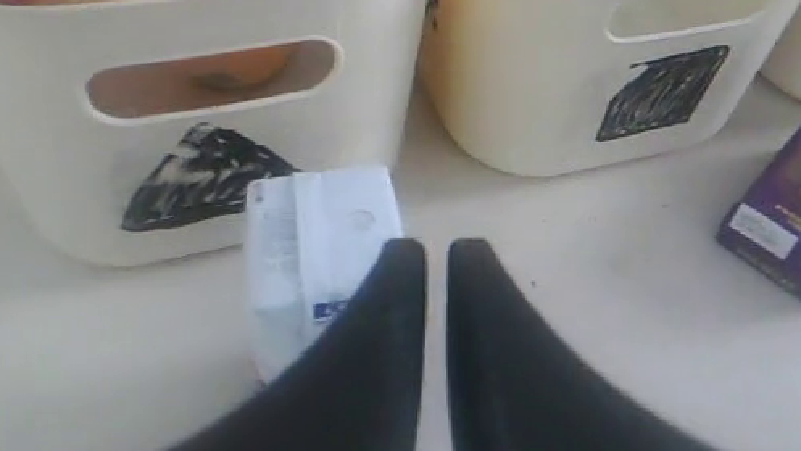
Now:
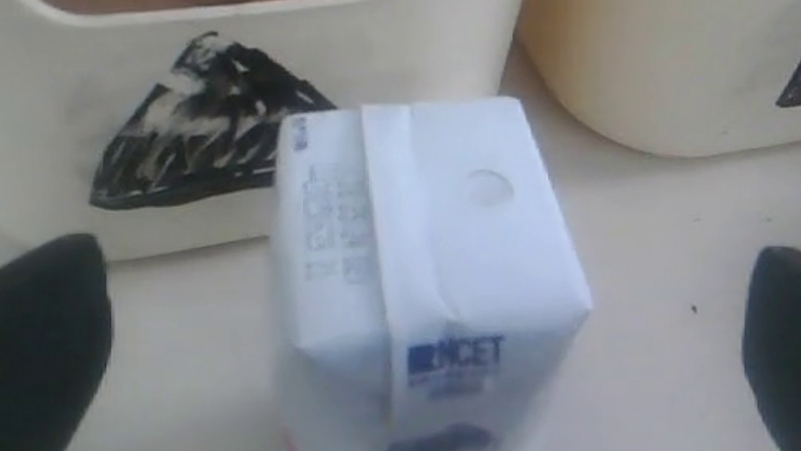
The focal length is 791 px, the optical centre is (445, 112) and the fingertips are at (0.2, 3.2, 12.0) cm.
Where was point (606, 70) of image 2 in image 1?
[480, 117]
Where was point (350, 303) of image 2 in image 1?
[284, 284]
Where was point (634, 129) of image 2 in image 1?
[501, 158]
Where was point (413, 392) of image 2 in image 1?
[315, 328]
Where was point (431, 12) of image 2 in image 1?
[343, 102]
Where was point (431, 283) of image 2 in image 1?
[327, 272]
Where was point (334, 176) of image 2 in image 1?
[277, 216]
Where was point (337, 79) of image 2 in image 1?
[285, 143]
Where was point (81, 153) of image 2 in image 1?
[116, 198]
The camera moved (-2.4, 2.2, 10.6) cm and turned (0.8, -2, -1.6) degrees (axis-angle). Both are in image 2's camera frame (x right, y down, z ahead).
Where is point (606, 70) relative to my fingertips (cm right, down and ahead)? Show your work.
In image 1: (480, 117)
Lens distortion: small
Without the rotation = (480, 117) rotated by (-0.8, 2, 1.6) degrees = (507, 129)
Disparity in x = 507 - 606 = -99 px
Pixels from centre = 507 - 445 = 62 px
Depth = (focal length * move right - pixels from centre * move ahead) / disparity = (791 * (-2.4) - 62 * 10.6) / (-99) = (-1898.4 - 657.2) / (-99) = -2555.6 / (-99) = 25.8 cm
Right of the camera = (x - centre x) * depth / focal length = (606 - 445) * 25.8 / 791 = 5.3 cm
Down from the camera = (y - centre y) * depth / focal length = (70 - 112) * 25.8 / 791 = -1.4 cm
Offset = (right, down, depth) - fingertips = (5.3, -1.4, 25.8) - (0.2, 3.2, 12.0) = (5.1, -4.6, 13.8) cm
Between the fingers? no
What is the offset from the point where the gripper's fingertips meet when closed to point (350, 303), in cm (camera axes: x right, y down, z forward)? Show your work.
In image 1: (284, 284)
Lens distortion: small
Without the rotation = (284, 284) rotated by (-0.8, 2, 1.6) degrees = (307, 290)
Disparity in x = 307 - 350 = -43 px
Pixels from centre = 307 - 445 = -138 px
Depth = (focal length * move right - pixels from centre * move ahead) / disparity = (791 * (-2.4) - (-138) * 10.6) / (-43) = (-1898.4 - (-1462.8)) / (-43) = -435.6 / (-43) = 10.1 cm
Right of the camera = (x - centre x) * depth / focal length = (350 - 445) * 10.1 / 791 = -1.2 cm
Down from the camera = (y - centre y) * depth / focal length = (303 - 112) * 10.1 / 791 = 2.4 cm
Offset = (right, down, depth) - fingertips = (-1.2, 2.4, 10.1) - (0.2, 3.2, 12.0) = (-1.4, -0.8, -1.9) cm
Between the fingers? maybe
